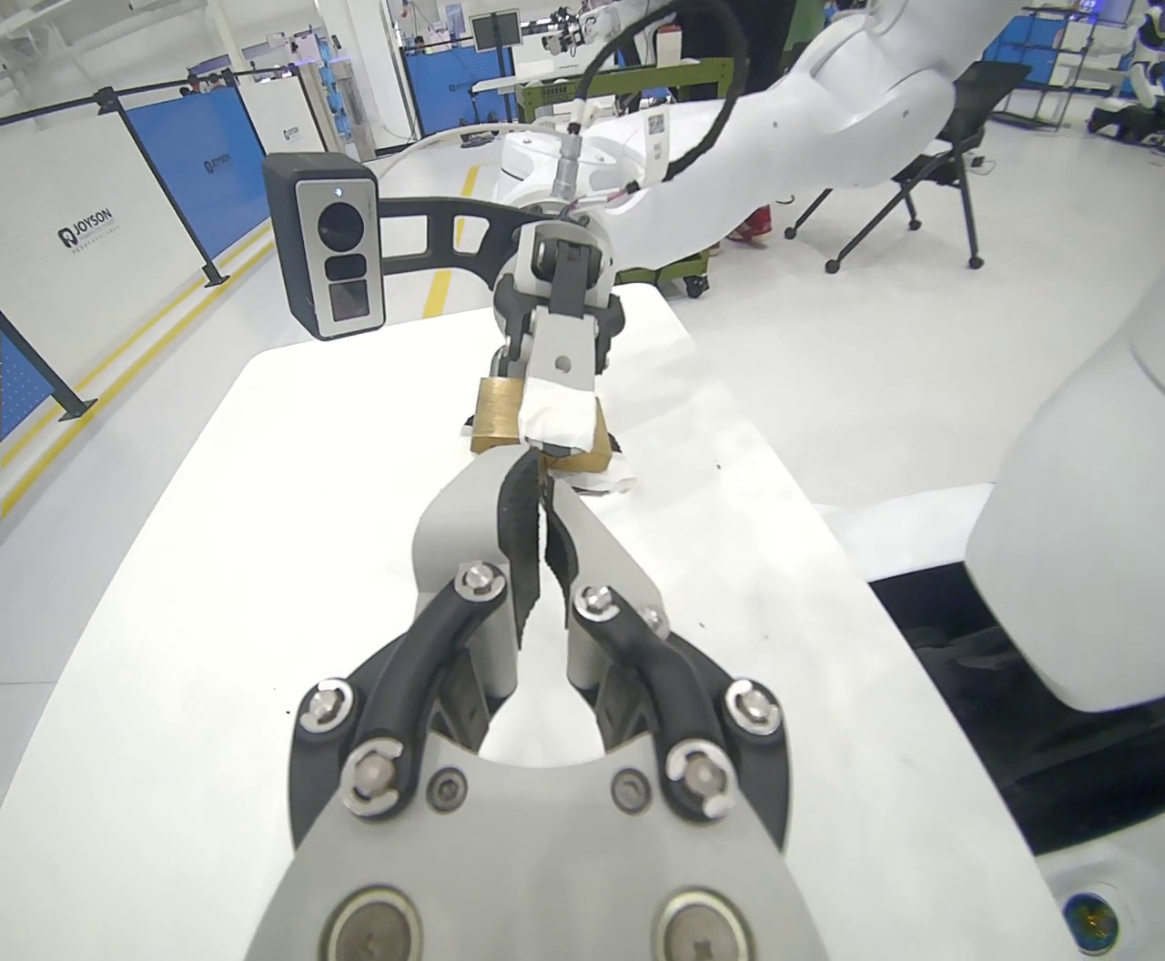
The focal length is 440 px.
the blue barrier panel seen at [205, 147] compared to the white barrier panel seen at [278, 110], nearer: the blue barrier panel
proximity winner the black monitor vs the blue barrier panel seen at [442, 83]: the black monitor
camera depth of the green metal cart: 1.34m
